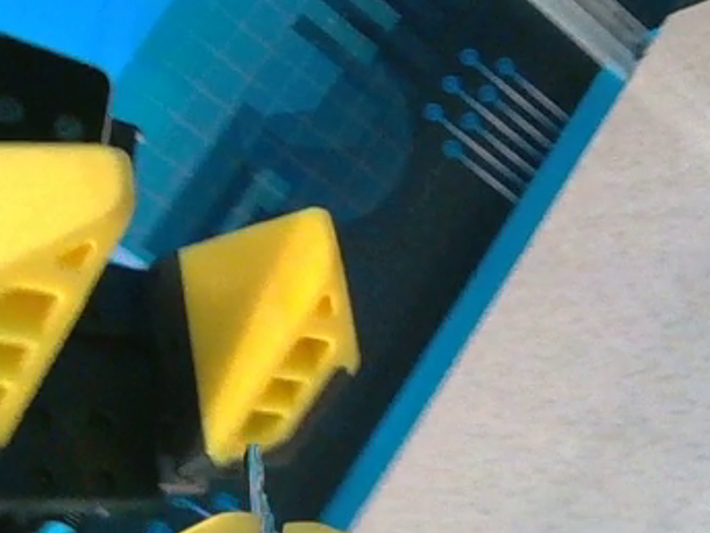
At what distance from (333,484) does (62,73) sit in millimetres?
659

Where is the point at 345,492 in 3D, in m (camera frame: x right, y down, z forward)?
(-0.011, 0.226, 0.813)

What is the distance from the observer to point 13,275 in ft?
0.432

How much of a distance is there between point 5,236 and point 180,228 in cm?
64.2

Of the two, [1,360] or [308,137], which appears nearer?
[1,360]

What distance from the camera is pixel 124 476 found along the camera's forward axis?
0.195 metres

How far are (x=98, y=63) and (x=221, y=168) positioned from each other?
6.00 inches

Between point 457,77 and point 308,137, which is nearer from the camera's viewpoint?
point 308,137

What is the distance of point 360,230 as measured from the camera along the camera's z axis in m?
0.832

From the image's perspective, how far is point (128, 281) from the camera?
0.223 meters

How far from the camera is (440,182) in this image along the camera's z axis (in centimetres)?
86.6

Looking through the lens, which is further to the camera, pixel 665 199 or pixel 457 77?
pixel 457 77

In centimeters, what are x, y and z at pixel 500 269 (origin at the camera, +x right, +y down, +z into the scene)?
(14.5, 0.3, 84.3)

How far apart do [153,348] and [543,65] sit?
77.8 cm

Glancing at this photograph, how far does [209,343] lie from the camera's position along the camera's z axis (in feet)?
0.650

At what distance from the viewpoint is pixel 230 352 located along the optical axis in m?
0.190

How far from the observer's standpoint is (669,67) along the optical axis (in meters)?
0.798
